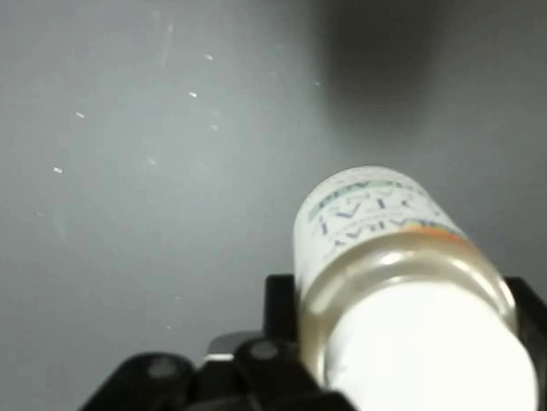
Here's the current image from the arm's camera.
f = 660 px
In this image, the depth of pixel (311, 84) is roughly 298 mm.
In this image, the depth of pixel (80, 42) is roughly 290 mm.
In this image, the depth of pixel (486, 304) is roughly 146 mm.
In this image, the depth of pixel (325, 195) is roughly 197 mm.
